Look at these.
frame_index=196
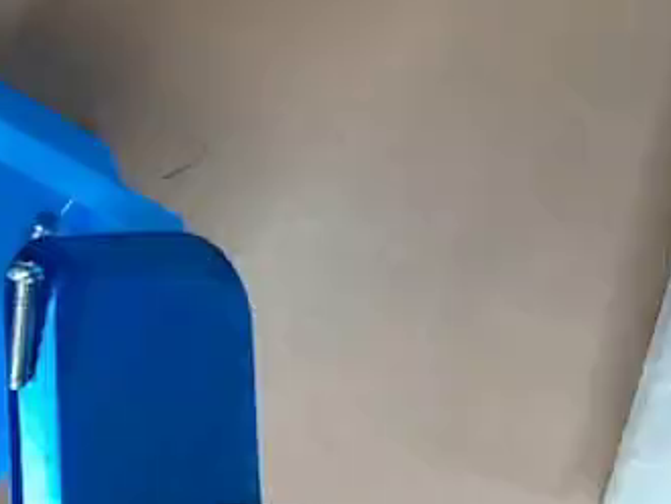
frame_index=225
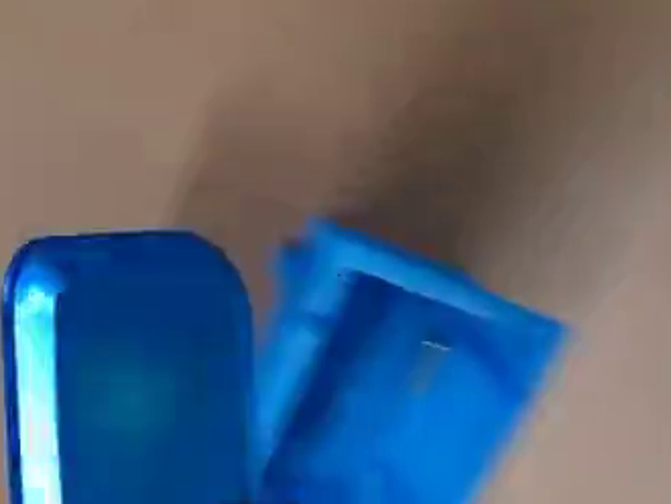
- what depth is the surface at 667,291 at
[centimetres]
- 42.4 cm
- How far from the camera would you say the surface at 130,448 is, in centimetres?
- 17.0 cm
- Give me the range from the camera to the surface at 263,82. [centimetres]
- 35.6 cm
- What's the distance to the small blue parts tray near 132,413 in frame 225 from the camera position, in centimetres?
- 17.0 cm
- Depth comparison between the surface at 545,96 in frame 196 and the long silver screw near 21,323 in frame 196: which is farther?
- the surface at 545,96 in frame 196
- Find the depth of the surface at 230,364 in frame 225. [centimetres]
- 17.0 cm
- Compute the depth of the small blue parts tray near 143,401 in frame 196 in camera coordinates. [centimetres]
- 16.7 cm
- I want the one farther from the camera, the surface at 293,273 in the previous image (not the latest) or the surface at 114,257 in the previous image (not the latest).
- the surface at 293,273 in the previous image (not the latest)
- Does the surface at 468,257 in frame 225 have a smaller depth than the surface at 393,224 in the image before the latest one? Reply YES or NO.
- NO
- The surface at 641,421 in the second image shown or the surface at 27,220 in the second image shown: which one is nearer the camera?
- the surface at 27,220 in the second image shown
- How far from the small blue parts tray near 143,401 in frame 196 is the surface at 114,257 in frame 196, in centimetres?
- 3.2 cm
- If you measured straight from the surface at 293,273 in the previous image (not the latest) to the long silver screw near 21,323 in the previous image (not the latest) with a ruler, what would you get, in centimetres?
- 18.2 cm
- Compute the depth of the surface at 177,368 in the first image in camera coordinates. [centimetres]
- 16.9 cm
